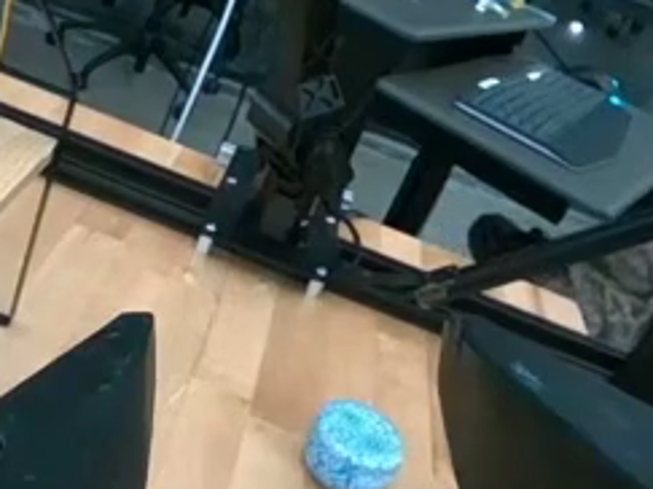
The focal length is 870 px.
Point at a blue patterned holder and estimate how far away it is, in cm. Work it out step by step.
Position in the image: (353, 455)
Edges: (319, 417), (388, 486)
Apparent size = √((388 − 319)² + (486 − 417)²) = 98 px
Physical size ≈ 6.1 cm
Distance from the camera = focal length × physical size / apparent size = 870 × 6.1 / 98 = 54.2 cm
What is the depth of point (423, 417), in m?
0.681
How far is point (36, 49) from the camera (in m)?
3.189
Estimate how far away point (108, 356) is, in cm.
9.0
